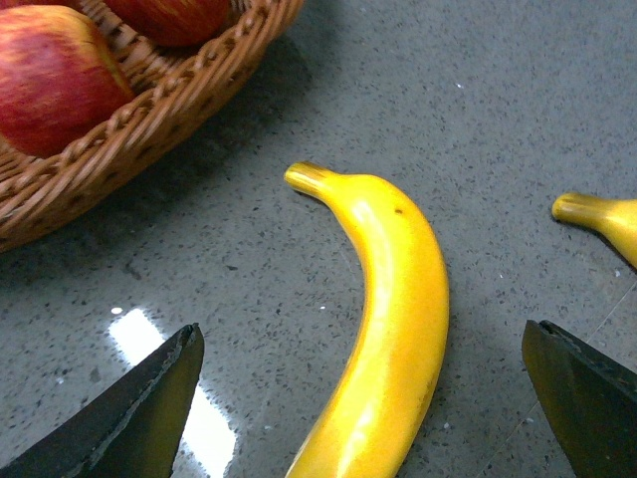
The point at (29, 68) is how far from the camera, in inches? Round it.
6 inches
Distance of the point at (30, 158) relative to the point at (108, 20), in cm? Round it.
11 centimetres
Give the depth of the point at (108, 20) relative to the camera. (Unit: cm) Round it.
25 centimetres
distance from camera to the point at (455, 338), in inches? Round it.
8 inches
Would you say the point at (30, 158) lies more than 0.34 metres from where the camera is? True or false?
false
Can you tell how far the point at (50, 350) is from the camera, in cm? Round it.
19 centimetres
